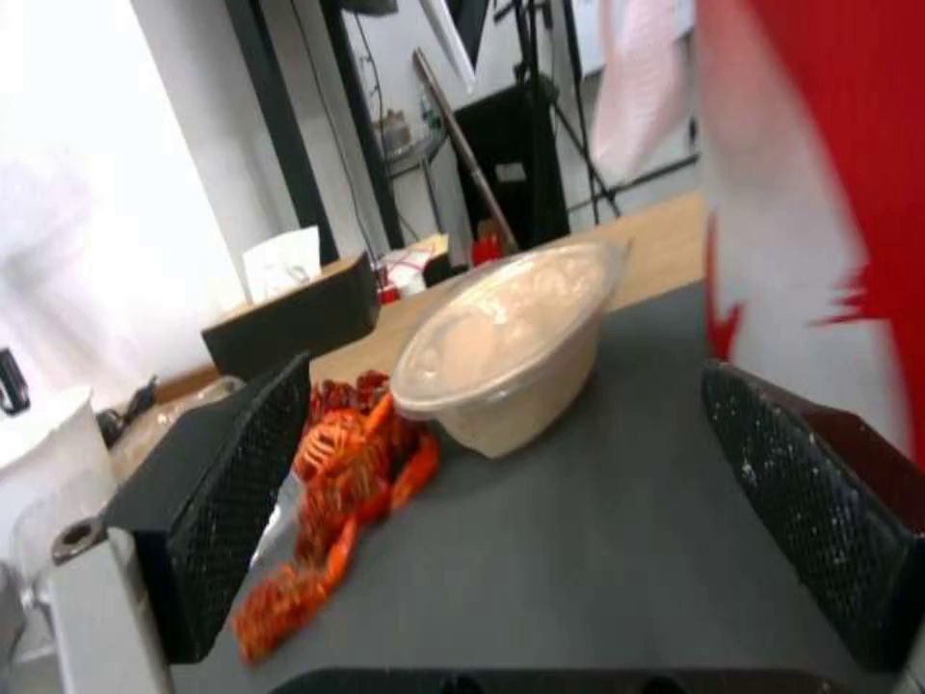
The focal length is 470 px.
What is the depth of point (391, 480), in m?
0.373
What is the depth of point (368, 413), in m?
0.450
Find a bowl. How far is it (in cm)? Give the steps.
Location: (502, 319)
Edges: (446, 300), (590, 370)
Apparent span = √((590 − 446)² + (370 − 300)²) = 160 px
Physical span ≈ 13.5 cm
Depth = focal length × physical span ÷ apparent span = 470 × 13.5 ÷ 160 = 39.7 cm
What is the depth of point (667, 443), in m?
0.308
